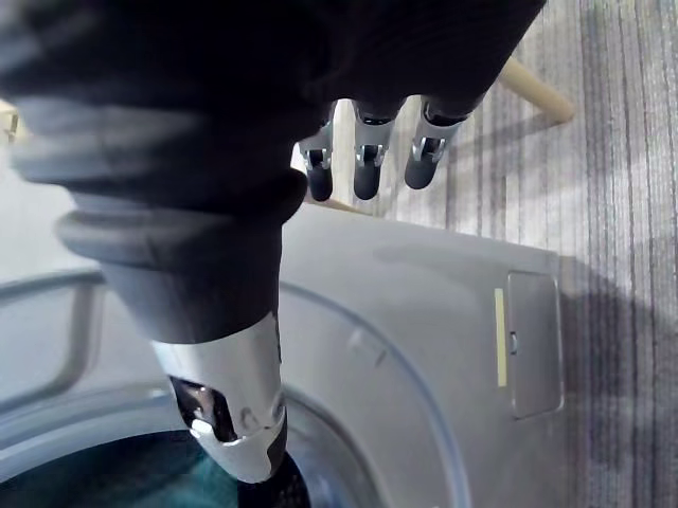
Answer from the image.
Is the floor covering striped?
Yes, it's striped
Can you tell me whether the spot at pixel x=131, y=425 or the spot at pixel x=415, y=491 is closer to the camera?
The spot at pixel x=131, y=425
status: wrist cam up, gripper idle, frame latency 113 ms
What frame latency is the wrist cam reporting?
The wrist cam is reporting a frame latency of 113 ms.
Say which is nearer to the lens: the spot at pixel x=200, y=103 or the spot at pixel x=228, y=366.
The spot at pixel x=200, y=103
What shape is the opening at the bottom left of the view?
Round
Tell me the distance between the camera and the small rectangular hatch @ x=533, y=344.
36.9 centimeters
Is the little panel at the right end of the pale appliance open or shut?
Shut
